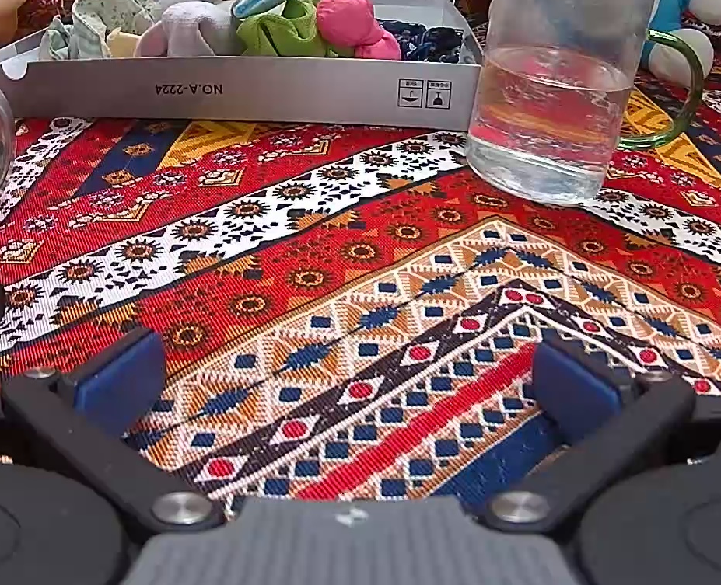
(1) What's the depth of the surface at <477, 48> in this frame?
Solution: 299 mm.
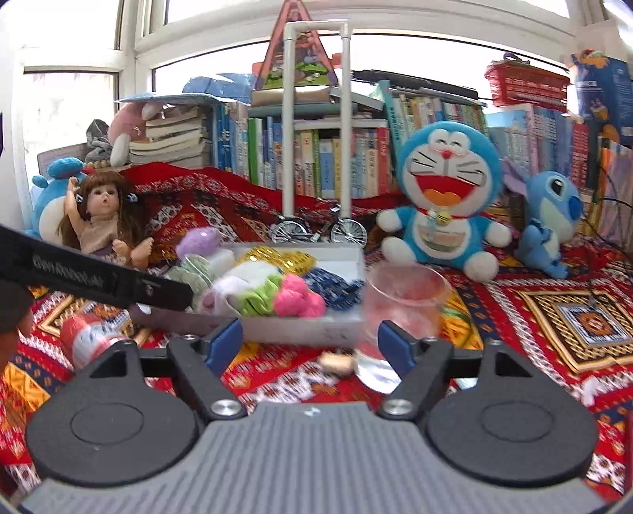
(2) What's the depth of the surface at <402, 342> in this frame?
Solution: 99 mm.
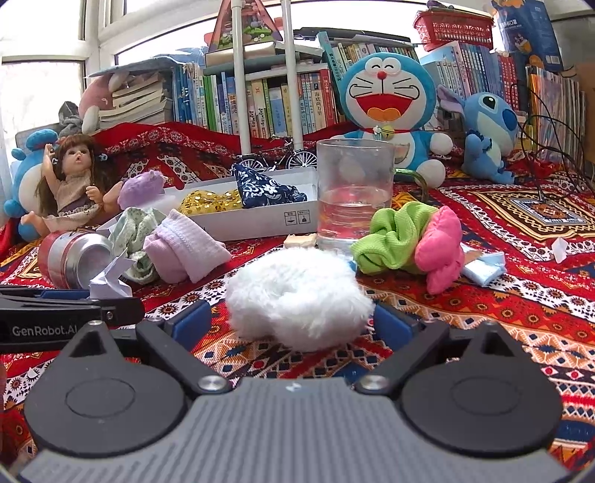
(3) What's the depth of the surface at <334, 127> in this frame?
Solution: 534 mm.
